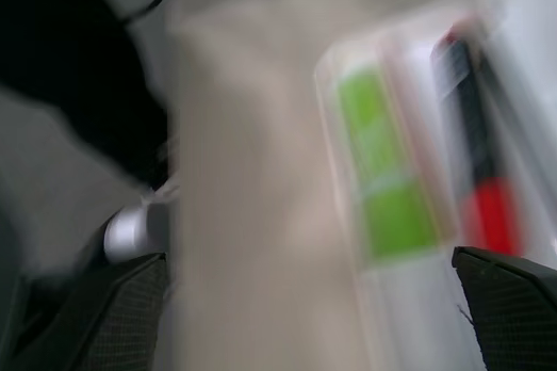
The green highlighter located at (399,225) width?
The green highlighter located at (399,225) measures 1.0 in across.

